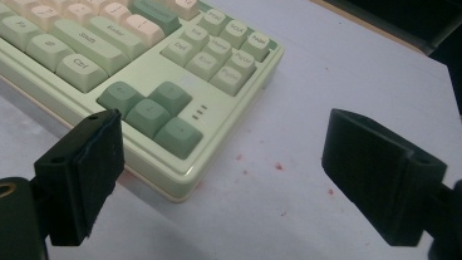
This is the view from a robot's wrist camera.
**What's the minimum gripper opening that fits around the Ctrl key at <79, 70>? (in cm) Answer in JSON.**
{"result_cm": 2}

